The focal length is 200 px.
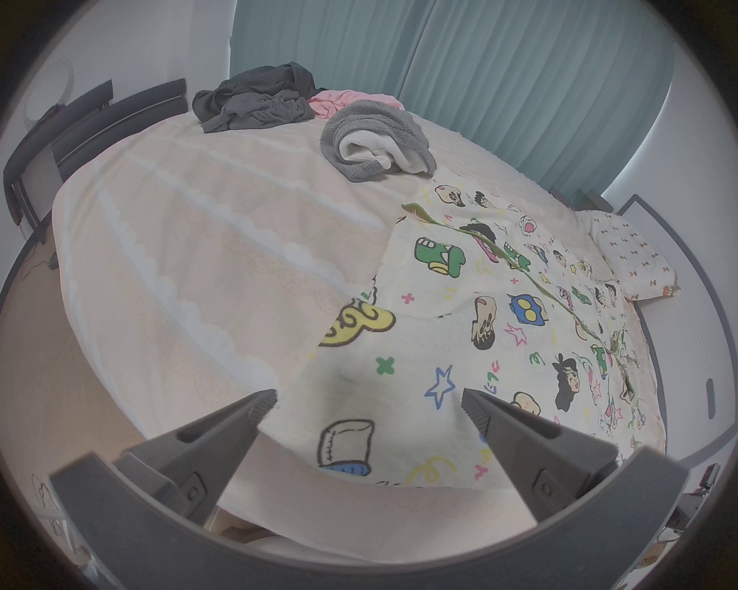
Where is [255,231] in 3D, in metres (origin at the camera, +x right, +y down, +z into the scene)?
(-0.088, -0.049, 0.138)

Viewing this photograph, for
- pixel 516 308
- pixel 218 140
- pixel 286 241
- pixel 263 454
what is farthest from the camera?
pixel 218 140

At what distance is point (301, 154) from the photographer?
23.1 centimetres

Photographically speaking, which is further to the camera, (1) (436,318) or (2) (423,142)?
(2) (423,142)

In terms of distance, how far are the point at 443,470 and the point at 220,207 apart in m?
0.248

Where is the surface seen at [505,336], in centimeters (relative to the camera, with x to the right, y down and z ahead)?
(11.3, 3.5, 14.3)

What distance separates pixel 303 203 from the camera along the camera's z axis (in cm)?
17.1

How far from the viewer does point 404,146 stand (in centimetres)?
23.2

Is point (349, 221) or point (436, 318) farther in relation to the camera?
point (349, 221)

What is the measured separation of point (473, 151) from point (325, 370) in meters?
0.928

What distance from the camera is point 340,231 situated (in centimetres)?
16.1

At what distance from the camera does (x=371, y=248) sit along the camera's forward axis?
0.519 ft

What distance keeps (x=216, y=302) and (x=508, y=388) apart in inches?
8.02

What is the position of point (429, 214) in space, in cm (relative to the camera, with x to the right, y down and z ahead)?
(6.9, -8.9, 20.6)

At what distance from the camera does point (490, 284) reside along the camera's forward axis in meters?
0.163

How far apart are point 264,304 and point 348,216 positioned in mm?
111

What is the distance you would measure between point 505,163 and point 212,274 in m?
1.325

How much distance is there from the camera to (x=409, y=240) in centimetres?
16.0

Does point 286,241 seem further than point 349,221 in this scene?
No

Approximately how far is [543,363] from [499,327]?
6.3 cm

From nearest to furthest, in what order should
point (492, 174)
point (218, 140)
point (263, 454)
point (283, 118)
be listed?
point (263, 454)
point (218, 140)
point (283, 118)
point (492, 174)

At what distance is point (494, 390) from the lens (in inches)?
4.52

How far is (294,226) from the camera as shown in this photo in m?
0.151
